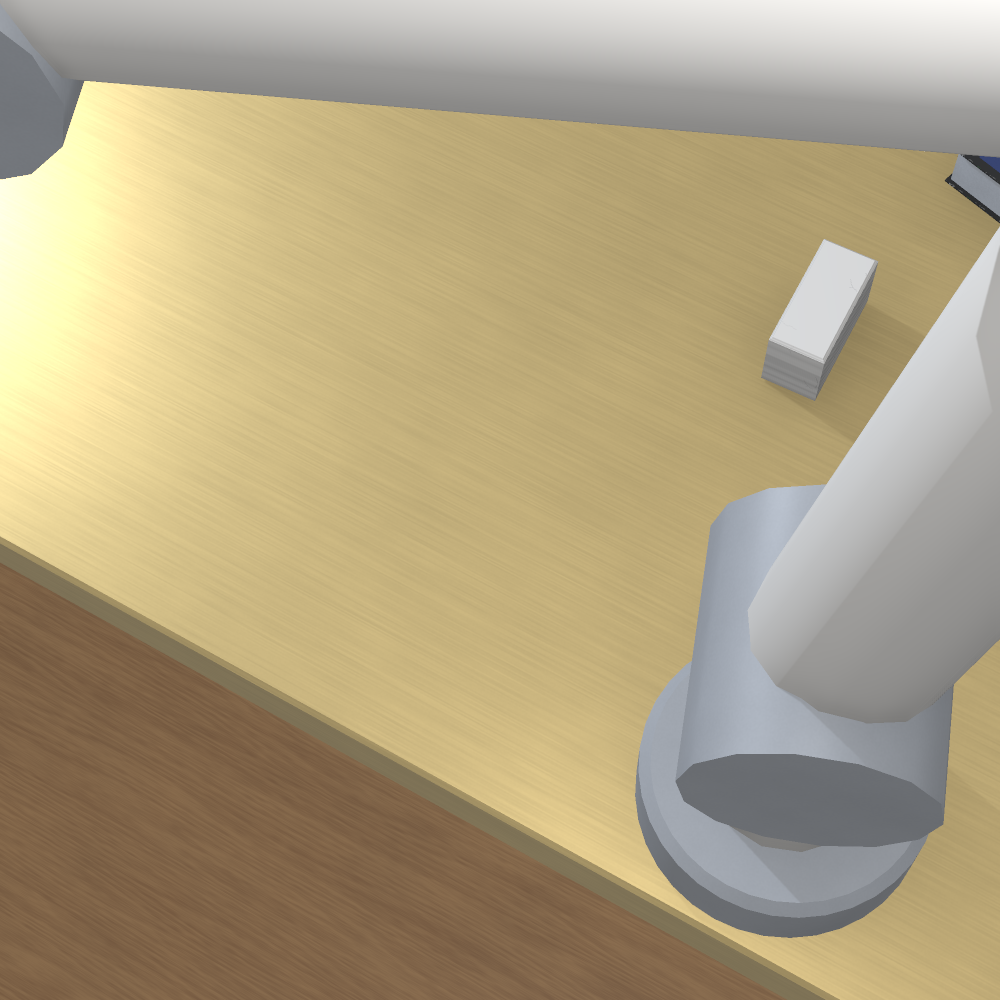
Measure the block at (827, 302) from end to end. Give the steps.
True size ~ 6.1 cm
Opposite edges: (783, 386), (854, 251)
Size in the image = sqrt((854 - 783)**2 + (386 - 251)**2) = 153 px
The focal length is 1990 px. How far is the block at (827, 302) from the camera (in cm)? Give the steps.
Depth = focal length * true size / size in the image = 1990 * 6.1 / 153 = 79.3 cm
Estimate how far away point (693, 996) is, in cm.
142.6
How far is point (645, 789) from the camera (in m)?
0.695
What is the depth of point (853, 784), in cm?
57.5
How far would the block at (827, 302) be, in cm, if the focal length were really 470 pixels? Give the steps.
Depth = focal length * true size / size in the image = 470 * 6.1 / 153 = 18.7 cm
